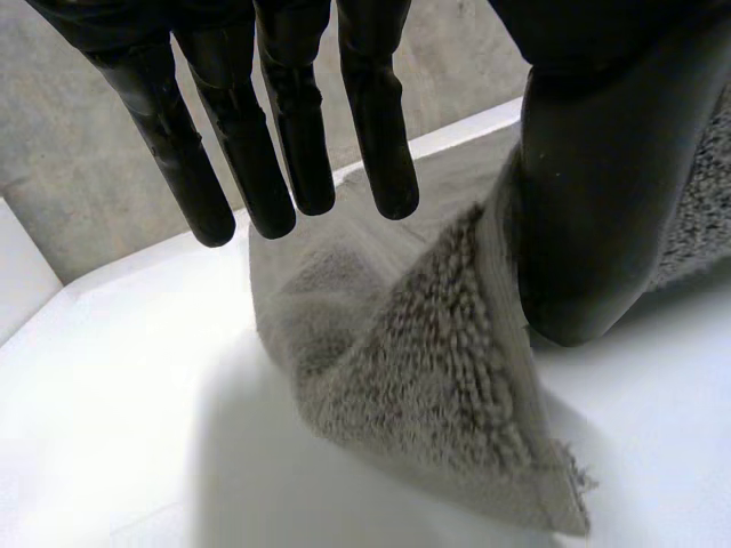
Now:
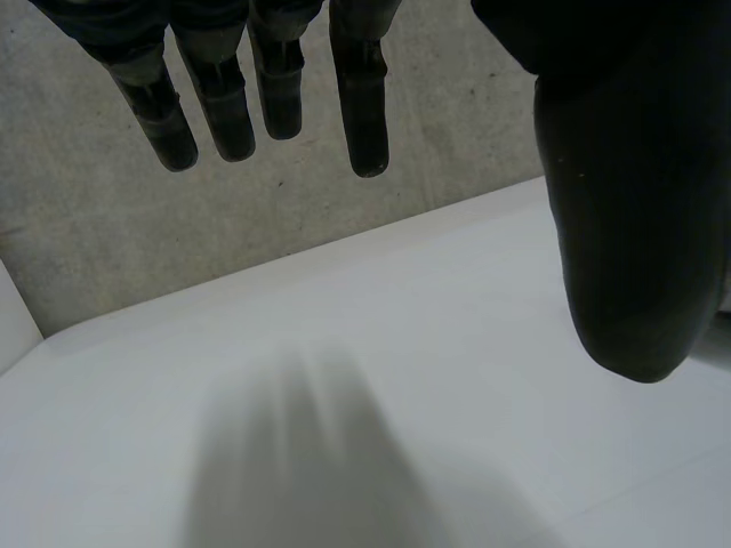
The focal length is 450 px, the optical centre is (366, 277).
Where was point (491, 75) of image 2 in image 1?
out of view
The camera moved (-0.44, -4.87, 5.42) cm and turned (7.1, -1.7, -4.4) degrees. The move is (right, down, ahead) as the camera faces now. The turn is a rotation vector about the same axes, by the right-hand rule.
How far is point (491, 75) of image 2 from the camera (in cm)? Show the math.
Match in image 1: out of view, so can't triangulate
Depth by eye ≈ 61.5 cm
